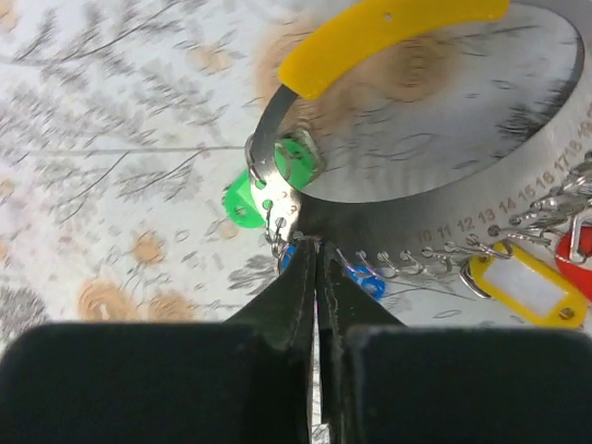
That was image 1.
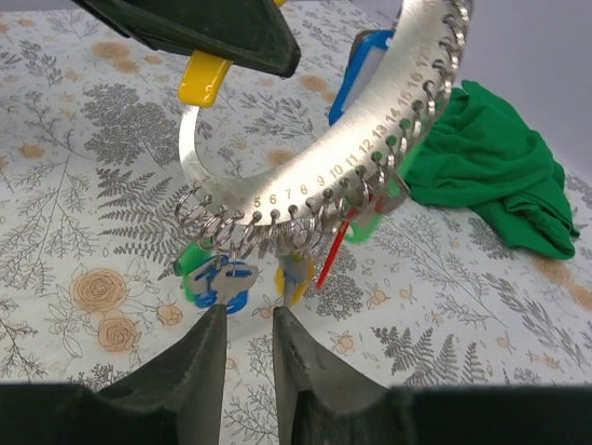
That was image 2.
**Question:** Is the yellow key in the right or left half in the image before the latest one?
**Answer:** Right

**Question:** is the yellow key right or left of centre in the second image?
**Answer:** Left

